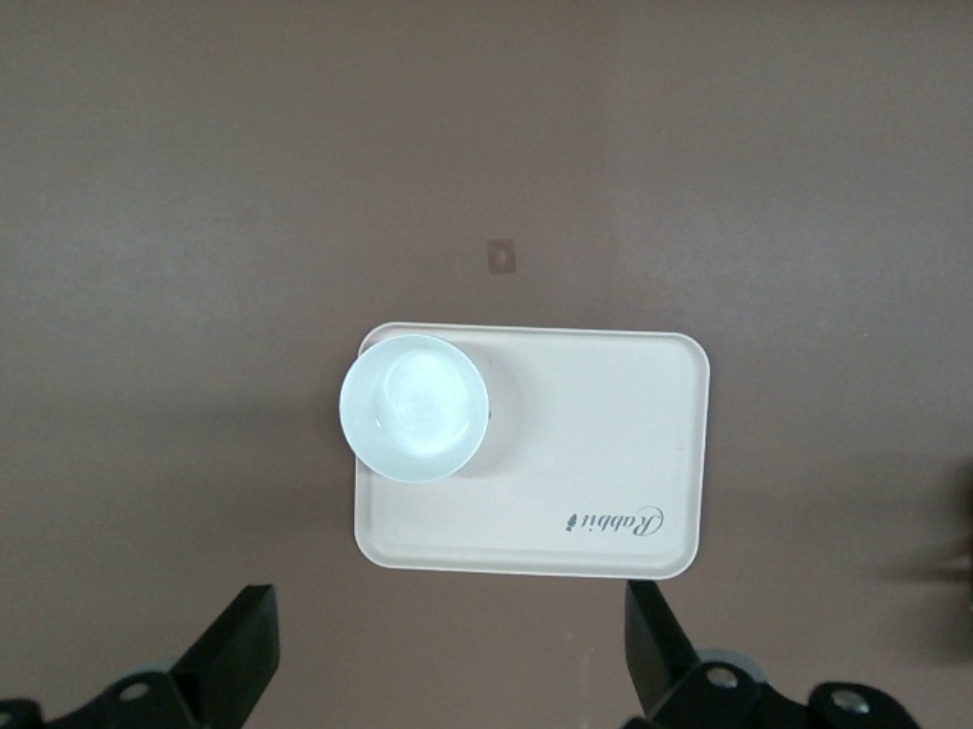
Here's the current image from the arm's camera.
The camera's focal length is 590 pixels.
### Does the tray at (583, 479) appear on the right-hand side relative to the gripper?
yes

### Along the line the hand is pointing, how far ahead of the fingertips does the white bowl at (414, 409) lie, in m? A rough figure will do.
0.34 metres

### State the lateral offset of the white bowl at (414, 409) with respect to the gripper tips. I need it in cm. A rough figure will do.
6 centimetres left

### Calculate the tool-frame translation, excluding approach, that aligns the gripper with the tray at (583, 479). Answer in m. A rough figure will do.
0.09 metres right / 0.07 metres down

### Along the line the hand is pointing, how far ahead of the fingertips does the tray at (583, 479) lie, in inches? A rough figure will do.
14 inches

